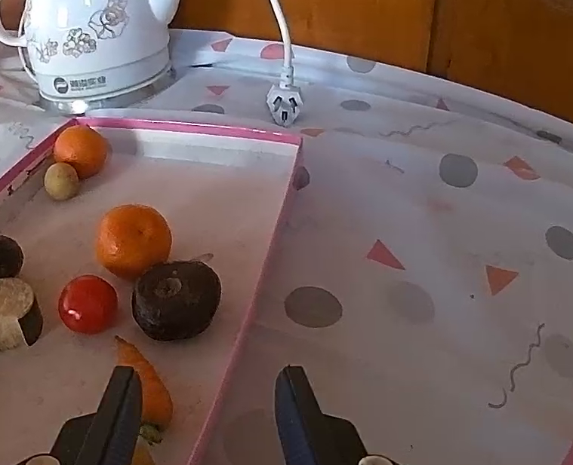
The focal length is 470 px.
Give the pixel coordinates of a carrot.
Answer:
[146,385]

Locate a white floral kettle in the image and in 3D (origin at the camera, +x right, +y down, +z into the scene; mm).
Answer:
[97, 31], at (-163, -186, 367)

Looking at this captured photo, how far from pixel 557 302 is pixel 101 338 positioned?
27.1 centimetres

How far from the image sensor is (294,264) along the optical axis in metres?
0.261

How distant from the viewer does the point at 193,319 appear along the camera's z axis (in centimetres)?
20.2

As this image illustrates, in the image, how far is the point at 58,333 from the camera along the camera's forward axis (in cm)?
20.6

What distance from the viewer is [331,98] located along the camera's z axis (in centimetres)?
44.5

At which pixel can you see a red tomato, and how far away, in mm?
(87, 304), 200 mm

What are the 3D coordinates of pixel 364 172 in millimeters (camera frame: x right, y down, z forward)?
(57, -43, 334)

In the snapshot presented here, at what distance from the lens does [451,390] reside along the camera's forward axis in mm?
206

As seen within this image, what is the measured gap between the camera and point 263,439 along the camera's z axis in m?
0.179

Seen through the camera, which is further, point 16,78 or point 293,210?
point 16,78

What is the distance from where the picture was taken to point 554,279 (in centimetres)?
27.7

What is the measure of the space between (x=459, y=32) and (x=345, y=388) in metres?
0.390

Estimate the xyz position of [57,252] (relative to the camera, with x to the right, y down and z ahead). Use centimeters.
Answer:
(-13.5, 1.1, 25.1)

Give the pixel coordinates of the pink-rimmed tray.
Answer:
(258,255)

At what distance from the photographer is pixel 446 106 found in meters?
0.455

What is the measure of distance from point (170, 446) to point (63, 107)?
14.45 inches

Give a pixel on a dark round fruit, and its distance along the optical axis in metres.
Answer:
[177, 300], 0.203 metres

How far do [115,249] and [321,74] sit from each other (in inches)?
12.72

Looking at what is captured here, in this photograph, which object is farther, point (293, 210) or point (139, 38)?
point (139, 38)

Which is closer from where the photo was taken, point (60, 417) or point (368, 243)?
point (60, 417)
